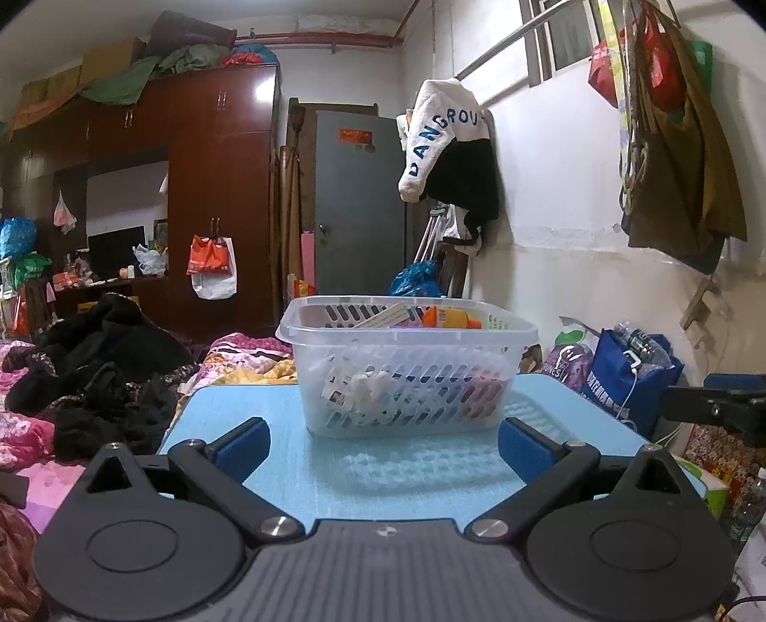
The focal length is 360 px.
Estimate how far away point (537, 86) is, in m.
1.051
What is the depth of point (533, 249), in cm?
127.3
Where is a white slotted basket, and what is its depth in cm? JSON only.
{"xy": [363, 381], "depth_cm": 36.0}
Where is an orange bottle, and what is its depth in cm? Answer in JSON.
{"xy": [437, 316], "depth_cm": 47.1}
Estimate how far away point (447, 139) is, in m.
1.249
